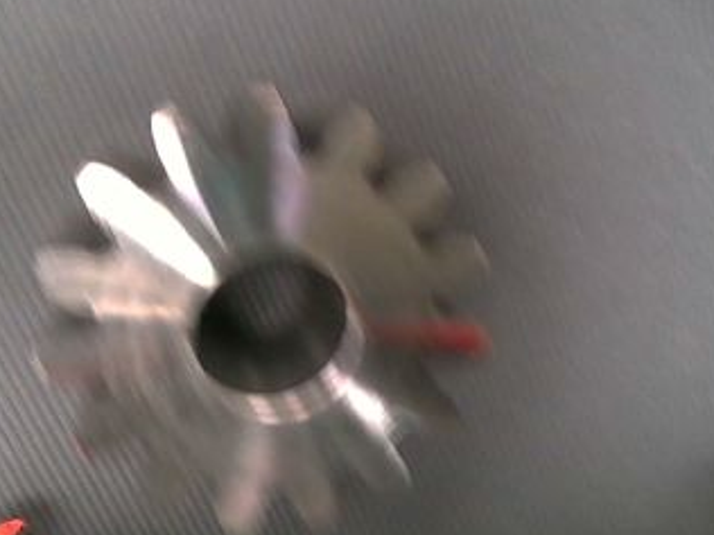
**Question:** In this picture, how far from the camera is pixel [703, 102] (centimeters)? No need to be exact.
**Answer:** approx. 11cm

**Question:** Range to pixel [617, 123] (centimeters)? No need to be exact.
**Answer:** approx. 11cm

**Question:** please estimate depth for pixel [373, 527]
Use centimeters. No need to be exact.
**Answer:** approx. 12cm

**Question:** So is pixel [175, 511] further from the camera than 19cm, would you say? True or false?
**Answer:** false

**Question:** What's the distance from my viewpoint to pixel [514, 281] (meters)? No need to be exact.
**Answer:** approx. 0.11m

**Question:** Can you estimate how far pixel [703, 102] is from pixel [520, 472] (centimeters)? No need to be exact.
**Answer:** approx. 5cm

